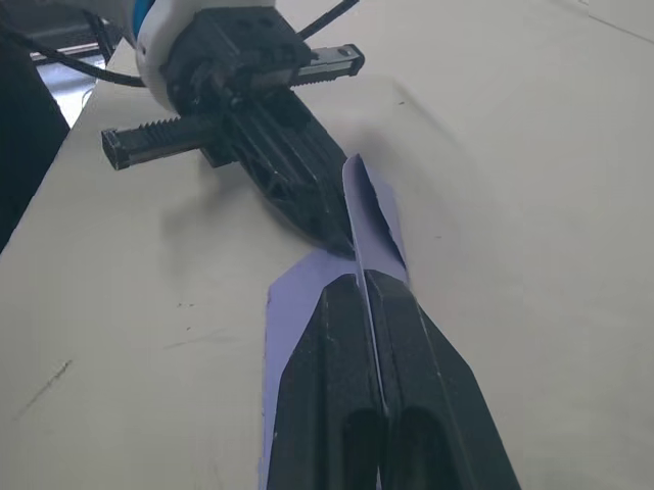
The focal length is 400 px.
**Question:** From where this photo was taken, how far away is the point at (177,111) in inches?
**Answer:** 6.6 in

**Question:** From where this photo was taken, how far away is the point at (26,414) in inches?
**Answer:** 5.5 in

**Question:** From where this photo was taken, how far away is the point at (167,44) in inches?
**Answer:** 6.2 in

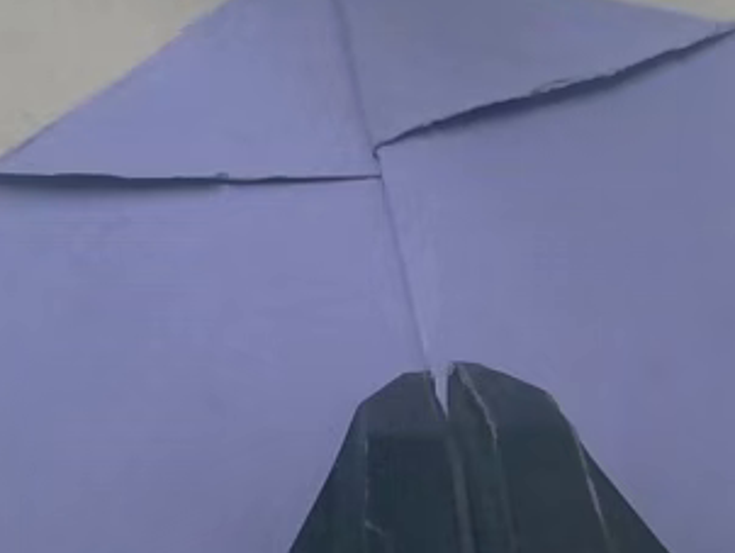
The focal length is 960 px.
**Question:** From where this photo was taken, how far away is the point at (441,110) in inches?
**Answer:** 5.2 in

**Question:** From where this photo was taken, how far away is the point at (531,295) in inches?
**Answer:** 4.6 in

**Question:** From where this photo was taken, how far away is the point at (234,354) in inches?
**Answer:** 4.3 in

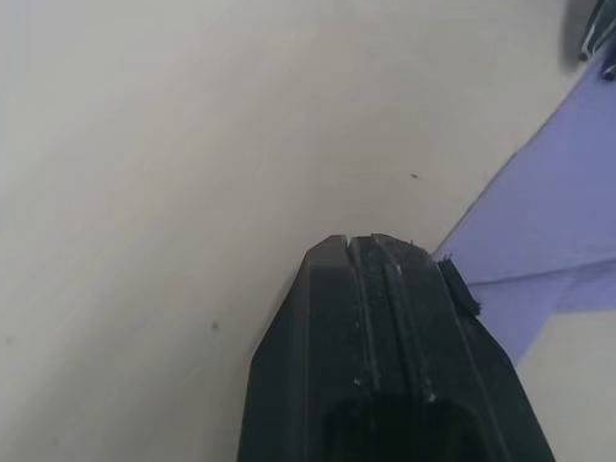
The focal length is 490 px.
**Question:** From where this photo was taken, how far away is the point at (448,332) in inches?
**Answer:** 2.5 in

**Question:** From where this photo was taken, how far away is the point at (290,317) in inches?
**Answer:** 2.7 in

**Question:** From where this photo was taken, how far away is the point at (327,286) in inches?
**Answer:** 2.7 in

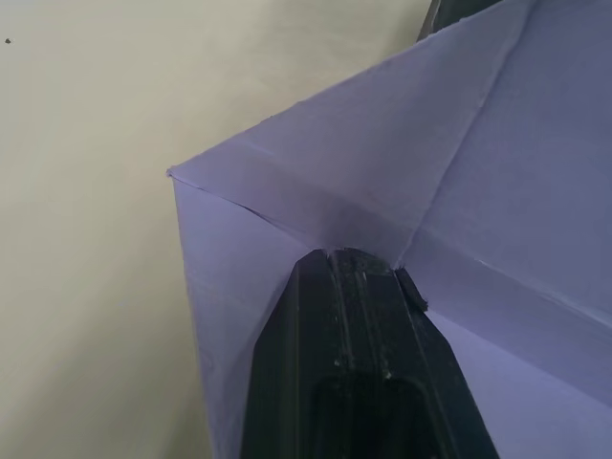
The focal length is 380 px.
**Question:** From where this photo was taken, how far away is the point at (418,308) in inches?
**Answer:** 2.8 in

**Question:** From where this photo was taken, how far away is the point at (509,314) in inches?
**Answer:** 3.5 in

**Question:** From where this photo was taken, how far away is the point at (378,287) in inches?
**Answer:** 2.8 in

